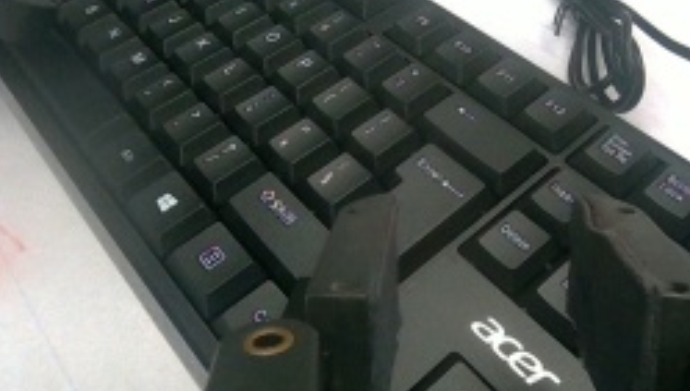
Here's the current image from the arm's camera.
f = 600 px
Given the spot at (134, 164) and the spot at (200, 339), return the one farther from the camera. the spot at (134, 164)
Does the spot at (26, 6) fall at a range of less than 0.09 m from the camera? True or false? false
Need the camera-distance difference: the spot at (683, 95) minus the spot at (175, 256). approx. 0.034 m
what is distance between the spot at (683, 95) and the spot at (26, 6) approx. 0.218 m
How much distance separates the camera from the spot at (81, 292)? approx. 0.178 m
